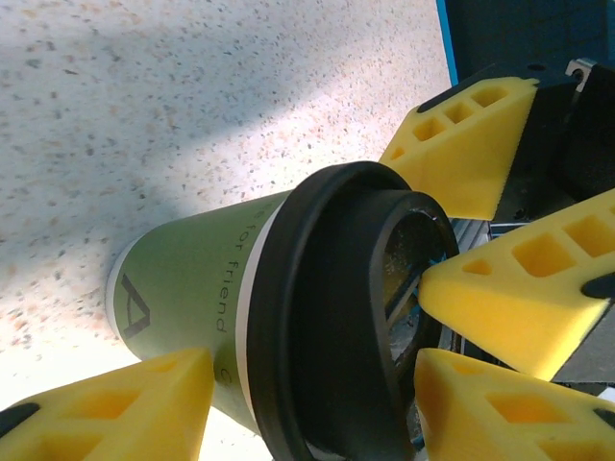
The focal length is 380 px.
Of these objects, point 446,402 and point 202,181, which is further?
point 202,181

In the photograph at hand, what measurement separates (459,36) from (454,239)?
0.524 meters

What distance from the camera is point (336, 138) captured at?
28.4cm

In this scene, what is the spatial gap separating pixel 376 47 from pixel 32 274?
32.0 cm

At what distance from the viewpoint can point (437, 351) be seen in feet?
0.280

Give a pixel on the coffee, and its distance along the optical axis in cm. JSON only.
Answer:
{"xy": [192, 278], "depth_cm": 10.2}

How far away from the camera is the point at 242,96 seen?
0.212m

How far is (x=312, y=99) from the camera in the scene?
0.263 meters

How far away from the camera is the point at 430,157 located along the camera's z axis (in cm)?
13.0

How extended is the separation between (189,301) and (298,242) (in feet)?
0.134

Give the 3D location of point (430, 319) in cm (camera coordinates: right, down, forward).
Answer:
(3.8, 2.8, 11.6)

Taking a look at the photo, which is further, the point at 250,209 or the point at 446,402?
the point at 250,209

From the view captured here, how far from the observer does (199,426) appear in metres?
0.086

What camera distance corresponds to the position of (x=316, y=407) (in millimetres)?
76

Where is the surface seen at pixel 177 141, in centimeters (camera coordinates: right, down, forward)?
(-6.3, -4.2, 17.9)

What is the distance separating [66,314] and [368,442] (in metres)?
0.123

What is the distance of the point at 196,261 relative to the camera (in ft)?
0.343

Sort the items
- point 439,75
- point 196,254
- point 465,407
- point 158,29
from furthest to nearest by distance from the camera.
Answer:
point 439,75 > point 158,29 > point 196,254 > point 465,407
